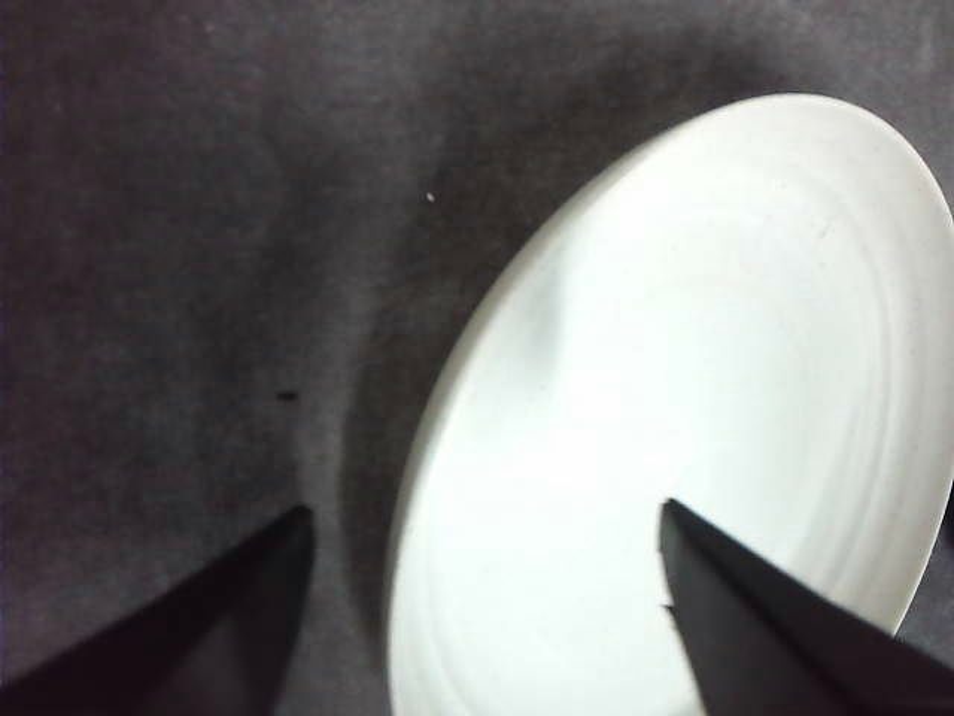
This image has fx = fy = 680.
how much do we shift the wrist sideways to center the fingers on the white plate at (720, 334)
6.1 cm to the right

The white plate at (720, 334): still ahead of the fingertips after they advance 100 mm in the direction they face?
No

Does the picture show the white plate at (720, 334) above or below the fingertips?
Above

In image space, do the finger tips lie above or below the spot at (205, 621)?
Above

